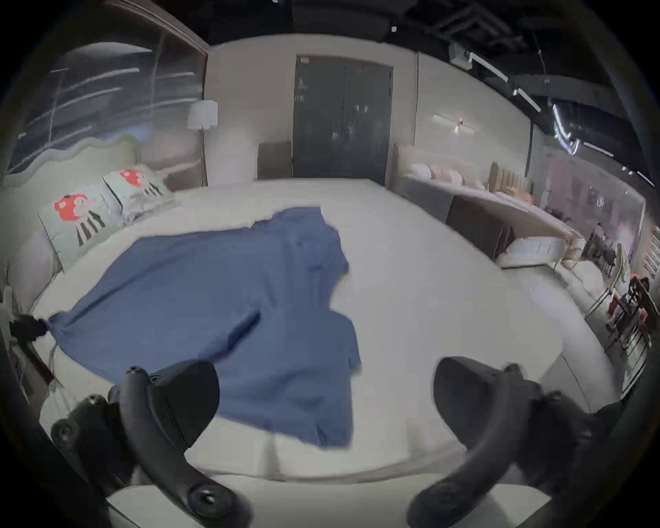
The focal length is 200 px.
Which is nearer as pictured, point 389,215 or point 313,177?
point 389,215

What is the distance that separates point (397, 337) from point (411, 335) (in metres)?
0.021

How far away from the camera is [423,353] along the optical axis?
0.211 meters

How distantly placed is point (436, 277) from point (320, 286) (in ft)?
0.764

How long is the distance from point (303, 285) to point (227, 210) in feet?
1.859

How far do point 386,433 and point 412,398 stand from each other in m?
0.048

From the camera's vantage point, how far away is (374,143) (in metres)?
2.564

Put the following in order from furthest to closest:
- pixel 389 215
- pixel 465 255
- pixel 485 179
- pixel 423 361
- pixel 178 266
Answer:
pixel 485 179 → pixel 389 215 → pixel 465 255 → pixel 178 266 → pixel 423 361

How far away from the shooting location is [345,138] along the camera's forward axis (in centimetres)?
249.1

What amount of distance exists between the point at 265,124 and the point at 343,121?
3.689 ft

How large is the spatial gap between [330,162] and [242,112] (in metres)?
1.523

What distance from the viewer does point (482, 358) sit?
19.2 centimetres

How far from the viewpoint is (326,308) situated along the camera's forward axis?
0.262 meters

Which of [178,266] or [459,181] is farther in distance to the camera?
[459,181]

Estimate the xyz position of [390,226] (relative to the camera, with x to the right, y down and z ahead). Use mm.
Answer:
(185, -120, 575)

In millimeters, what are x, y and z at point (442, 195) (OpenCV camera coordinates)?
(1155, -716, 1716)

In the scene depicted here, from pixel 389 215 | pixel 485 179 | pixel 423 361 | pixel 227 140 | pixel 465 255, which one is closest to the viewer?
pixel 423 361

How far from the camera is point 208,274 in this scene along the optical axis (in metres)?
0.296

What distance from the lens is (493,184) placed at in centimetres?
284.6

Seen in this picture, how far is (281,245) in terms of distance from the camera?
0.381m

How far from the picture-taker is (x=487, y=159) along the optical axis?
270.2 centimetres

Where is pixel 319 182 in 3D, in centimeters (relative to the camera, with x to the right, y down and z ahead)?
(-6.9, -53.9, 119.6)

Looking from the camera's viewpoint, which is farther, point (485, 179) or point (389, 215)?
point (485, 179)
